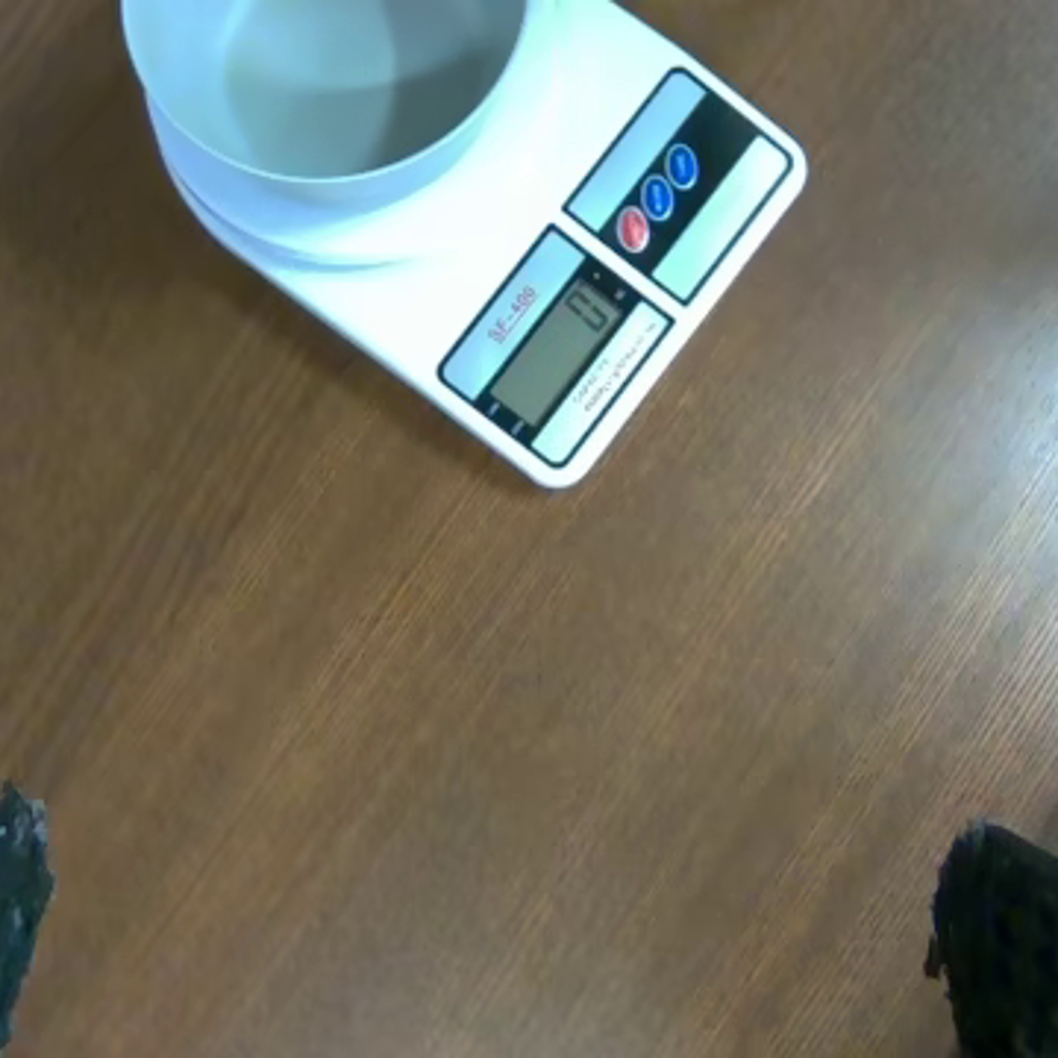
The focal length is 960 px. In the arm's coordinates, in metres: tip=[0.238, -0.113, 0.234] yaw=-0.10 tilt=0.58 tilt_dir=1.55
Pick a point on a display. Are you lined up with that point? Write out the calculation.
Display: pixel (580, 321)
Going straight down, the gripper lands at: (541, 707)
Gap right in the picture ≈ 0.014 m
Gap up in the picture ≈ 0.133 m
Picture right, in the arm's axes = (cos(yaw), sin(yaw)) = (cos(-0.10), sin(-0.10)) = (0.995, -0.100)
Picture up, in the arm's axes = (-sin(yaw), cos(yaw)) = (0.100, 0.995)
Move = gap right × picture right + gap up × picture up = 0.014 × (0.995, -0.100) + 0.133 × (0.100, 0.995) = (0.027, 0.131) m
Goal = tip + move = (0.238, -0.113) + (0.027, 0.131) = (0.265, 0.018) m
Length of the move = √(0.027² + 0.131²) = 0.134 m
Lined up (within 0.02 m)? 0.134 ≥ 0.02, so no
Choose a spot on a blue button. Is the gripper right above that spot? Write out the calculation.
Blue button: pixel (686, 166)
Going straight down, the gripper lands at: (541, 707)
Gap right in the picture ≈ 0.050 m
Gap up in the picture ≈ 0.190 m
Picture right, in the arm's axes = (cos(yaw), sin(yaw)) = (cos(-0.10), sin(-0.10)) = (0.995, -0.100)
Picture up, in the arm's axes = (-sin(yaw), cos(yaw)) = (0.100, 0.995)
Move = gap right × picture right + gap up × picture up = 0.050 × (0.995, -0.100) + 0.190 × (0.100, 0.995) = (0.069, 0.184) m
Goal = tip + move = (0.238, -0.113) + (0.069, 0.184) = (0.307, 0.071) m
Length of the move = √(0.069² + 0.184²) = 0.197 m
Lined up (within 0.02 m)? 0.197 ≥ 0.02, so no
